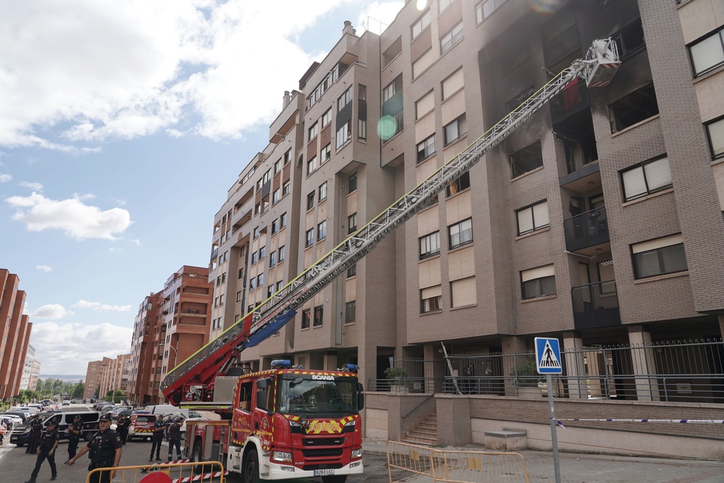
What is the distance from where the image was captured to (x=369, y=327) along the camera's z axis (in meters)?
27.4

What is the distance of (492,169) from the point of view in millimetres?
22547

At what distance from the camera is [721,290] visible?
13.7 metres

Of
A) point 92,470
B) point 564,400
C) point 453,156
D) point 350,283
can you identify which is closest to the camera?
point 92,470

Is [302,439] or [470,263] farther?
[470,263]

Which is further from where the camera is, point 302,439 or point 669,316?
point 669,316

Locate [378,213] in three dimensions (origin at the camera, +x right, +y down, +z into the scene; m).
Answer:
(0.98, -1.71, 29.88)

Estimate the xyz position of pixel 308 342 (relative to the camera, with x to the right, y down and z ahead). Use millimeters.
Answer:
(-3492, 6515, 32000)

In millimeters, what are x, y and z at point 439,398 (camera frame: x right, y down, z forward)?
(2969, 6049, 19031)

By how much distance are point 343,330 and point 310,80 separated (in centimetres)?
2101

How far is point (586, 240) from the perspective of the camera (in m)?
18.8

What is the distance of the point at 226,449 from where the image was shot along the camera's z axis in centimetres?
1381

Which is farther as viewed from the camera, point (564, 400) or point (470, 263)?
point (470, 263)

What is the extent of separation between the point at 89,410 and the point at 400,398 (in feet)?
55.4

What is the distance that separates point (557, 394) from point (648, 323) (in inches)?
157

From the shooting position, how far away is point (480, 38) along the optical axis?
24.0 metres

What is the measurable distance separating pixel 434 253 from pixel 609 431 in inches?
491

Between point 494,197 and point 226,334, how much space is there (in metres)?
12.9

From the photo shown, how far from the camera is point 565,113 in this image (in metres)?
20.2

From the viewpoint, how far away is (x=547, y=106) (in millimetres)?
21031

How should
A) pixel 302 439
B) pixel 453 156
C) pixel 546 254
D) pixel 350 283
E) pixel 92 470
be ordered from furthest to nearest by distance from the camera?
pixel 350 283, pixel 453 156, pixel 546 254, pixel 302 439, pixel 92 470

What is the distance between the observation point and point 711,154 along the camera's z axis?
48.1 ft

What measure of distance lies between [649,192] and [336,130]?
67.1ft
